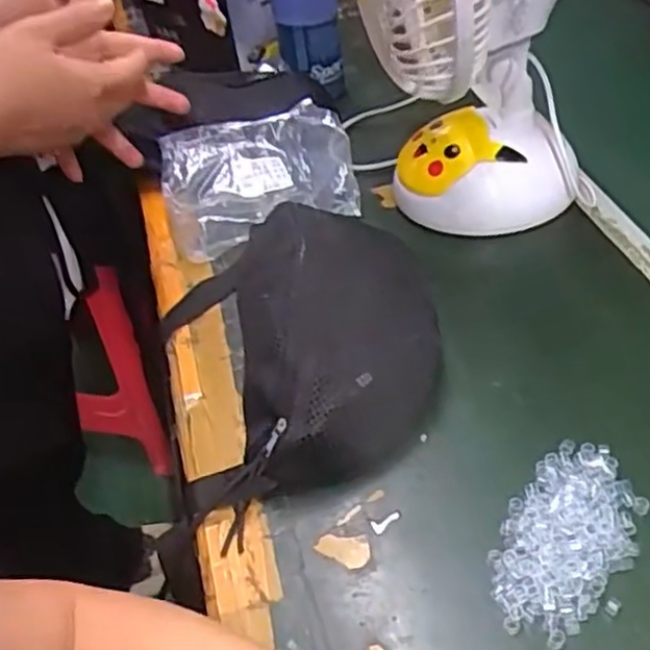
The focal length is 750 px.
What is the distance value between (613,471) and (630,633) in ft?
0.357

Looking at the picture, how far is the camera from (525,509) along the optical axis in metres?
0.457

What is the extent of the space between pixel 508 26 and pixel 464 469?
0.362 m

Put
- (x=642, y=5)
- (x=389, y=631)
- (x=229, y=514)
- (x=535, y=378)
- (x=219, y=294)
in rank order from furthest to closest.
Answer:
(x=642, y=5) → (x=219, y=294) → (x=535, y=378) → (x=229, y=514) → (x=389, y=631)

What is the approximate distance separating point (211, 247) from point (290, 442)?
10.92 inches

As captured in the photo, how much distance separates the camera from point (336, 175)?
68.7 cm

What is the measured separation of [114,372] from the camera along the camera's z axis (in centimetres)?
128.5

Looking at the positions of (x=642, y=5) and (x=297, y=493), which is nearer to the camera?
(x=297, y=493)

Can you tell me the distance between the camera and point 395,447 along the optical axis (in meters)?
0.502

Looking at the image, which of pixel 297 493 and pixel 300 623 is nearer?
pixel 300 623

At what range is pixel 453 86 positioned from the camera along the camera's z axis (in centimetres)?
59.3

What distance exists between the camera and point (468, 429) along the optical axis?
51.8cm

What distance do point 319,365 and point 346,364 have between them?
0.067ft

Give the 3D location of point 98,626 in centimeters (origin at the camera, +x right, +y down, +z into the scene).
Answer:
(-11.5, 15.4, 38.4)

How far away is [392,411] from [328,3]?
0.577 metres

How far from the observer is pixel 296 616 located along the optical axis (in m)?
0.432

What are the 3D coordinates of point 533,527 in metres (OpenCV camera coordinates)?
(0.128, 0.124, 0.446)

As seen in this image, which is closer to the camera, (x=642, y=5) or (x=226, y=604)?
(x=226, y=604)

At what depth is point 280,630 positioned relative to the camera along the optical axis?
426 millimetres

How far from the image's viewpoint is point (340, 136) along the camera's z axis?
2.442 feet

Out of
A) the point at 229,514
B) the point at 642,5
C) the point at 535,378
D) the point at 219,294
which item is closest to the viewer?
the point at 229,514

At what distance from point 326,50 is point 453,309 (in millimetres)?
525

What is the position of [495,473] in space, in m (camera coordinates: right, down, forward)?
(0.116, 0.101, 0.498)
